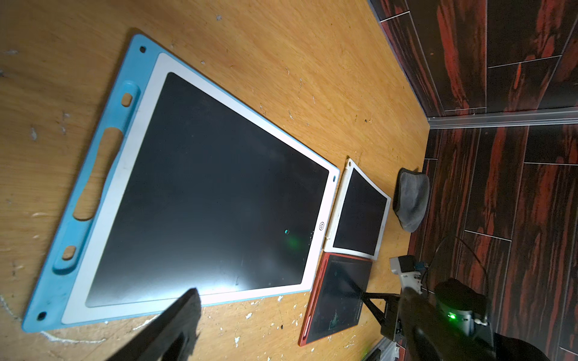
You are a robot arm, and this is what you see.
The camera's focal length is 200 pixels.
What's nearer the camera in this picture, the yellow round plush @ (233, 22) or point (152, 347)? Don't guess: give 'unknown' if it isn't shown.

unknown

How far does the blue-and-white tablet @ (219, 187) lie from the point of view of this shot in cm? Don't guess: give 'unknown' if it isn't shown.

20.0 centimeters

